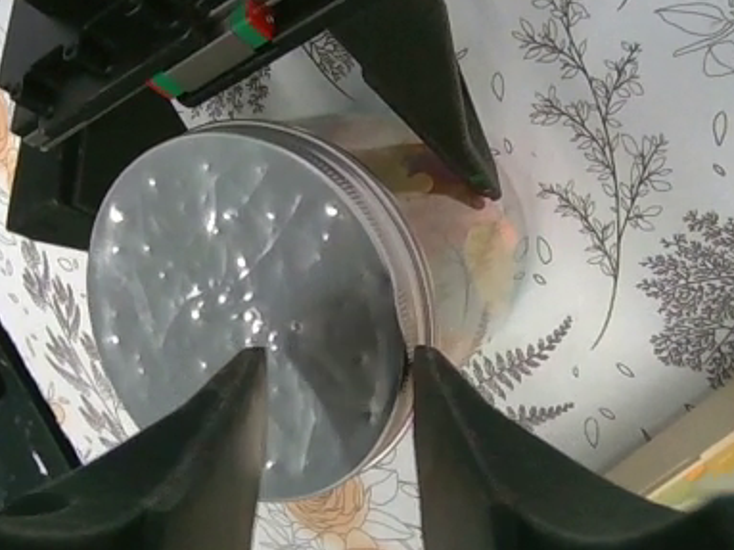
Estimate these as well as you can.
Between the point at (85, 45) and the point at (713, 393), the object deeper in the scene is the point at (713, 393).
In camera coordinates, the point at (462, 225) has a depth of 202 millimetres.
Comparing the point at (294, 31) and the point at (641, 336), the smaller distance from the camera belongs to the point at (294, 31).
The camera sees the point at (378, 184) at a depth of 153 millimetres.
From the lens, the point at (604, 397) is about 235 millimetres away.
